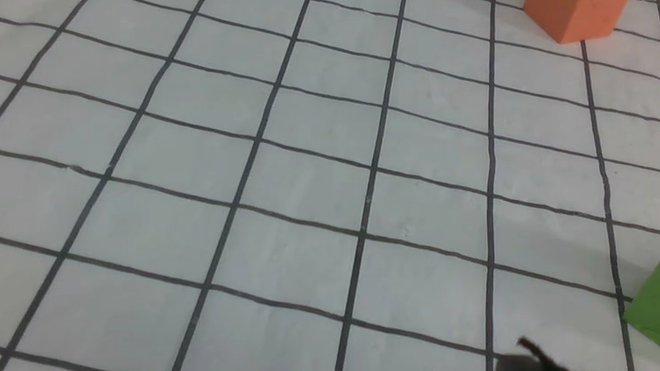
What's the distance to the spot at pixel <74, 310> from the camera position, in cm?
Roughly 23.9 cm

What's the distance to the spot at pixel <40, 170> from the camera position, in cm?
Roughly 28.2 cm

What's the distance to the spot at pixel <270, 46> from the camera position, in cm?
Roughly 37.1 cm

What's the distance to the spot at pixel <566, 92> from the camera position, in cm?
Roughly 39.2 cm

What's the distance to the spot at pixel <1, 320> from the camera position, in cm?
Roughly 23.1 cm

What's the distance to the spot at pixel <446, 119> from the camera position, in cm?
Roughly 35.7 cm

